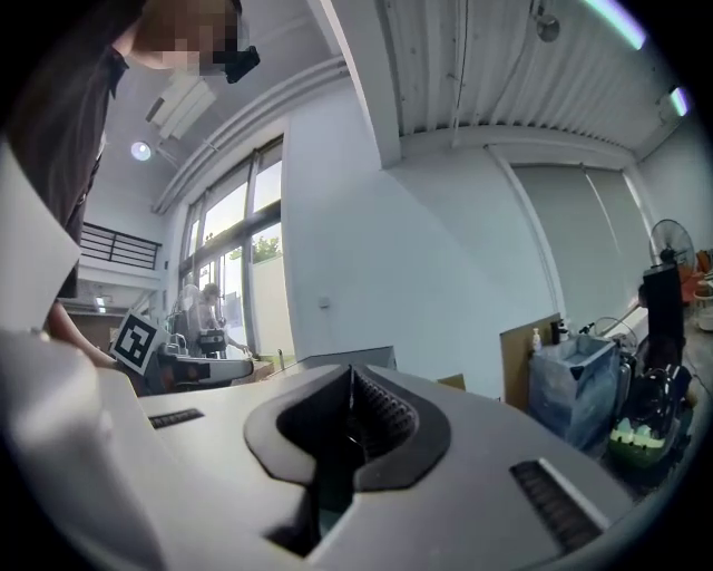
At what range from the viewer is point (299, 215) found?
1.597m

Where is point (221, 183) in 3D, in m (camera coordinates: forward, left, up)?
(2.777, 3.062, 2.234)

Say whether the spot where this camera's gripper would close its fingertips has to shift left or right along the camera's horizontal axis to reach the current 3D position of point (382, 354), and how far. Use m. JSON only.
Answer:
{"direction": "right", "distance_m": 0.131}

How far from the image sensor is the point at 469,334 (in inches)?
43.17

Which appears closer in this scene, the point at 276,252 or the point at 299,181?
the point at 299,181

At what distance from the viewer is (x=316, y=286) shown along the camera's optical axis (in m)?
1.450

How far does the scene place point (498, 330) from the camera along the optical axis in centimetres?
103.9

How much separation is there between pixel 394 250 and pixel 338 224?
0.566 metres

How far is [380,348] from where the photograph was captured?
3.332 ft

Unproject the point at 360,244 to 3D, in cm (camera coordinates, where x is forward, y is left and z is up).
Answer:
(139.2, -0.5, 33.3)

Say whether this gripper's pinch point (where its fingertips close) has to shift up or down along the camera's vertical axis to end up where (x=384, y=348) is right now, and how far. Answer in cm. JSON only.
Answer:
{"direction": "down", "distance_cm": 33.6}

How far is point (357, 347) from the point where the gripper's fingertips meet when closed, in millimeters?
1273

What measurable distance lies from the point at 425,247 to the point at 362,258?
1.656 ft

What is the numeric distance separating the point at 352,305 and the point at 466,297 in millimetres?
878

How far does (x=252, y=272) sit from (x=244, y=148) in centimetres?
264.6

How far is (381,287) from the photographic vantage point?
4.285 ft

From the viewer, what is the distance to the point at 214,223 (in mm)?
2581

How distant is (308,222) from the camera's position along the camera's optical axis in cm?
155.9

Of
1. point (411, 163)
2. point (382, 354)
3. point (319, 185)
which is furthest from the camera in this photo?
point (319, 185)

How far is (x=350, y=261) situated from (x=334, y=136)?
1.623 metres

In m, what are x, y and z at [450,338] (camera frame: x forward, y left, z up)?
(1.129, -0.669, -0.397)

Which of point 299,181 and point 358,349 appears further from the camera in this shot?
point 299,181

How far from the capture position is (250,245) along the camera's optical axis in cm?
218.3

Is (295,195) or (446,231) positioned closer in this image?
(446,231)

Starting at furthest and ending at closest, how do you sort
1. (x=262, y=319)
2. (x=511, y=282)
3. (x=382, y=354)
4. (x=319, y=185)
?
1. (x=262, y=319)
2. (x=319, y=185)
3. (x=511, y=282)
4. (x=382, y=354)

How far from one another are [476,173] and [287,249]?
1939 millimetres

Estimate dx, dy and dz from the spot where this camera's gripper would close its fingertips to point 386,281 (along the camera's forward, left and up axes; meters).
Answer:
(1.196, -0.211, 0.076)
